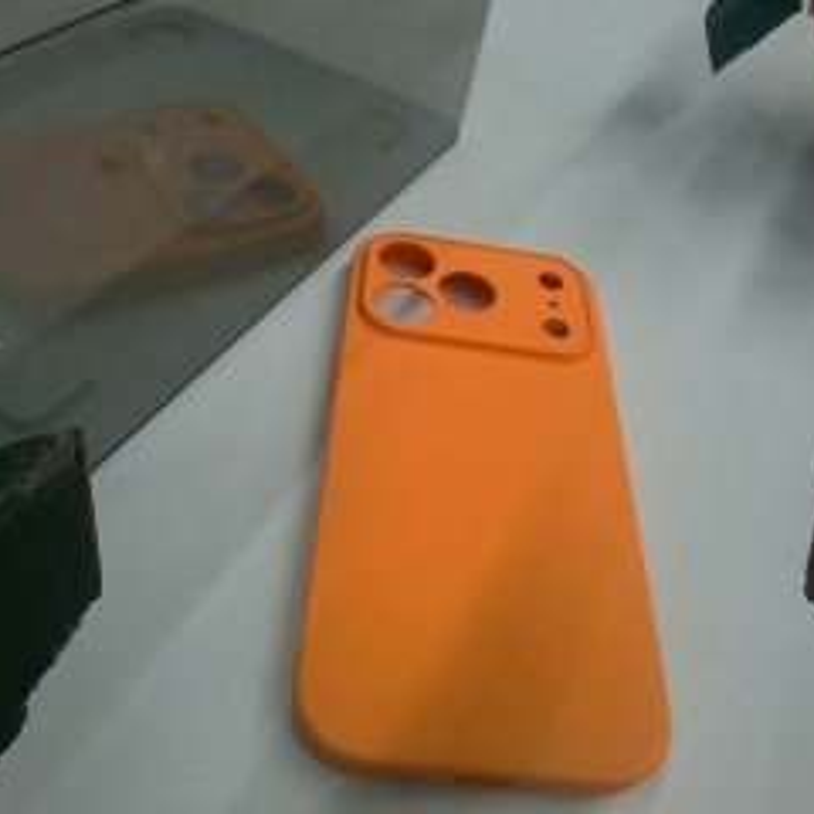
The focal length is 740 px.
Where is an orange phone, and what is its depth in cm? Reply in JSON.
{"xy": [479, 656], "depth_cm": 14.7}
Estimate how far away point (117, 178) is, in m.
0.129
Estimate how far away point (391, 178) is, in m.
0.245
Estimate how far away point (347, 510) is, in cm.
16.3
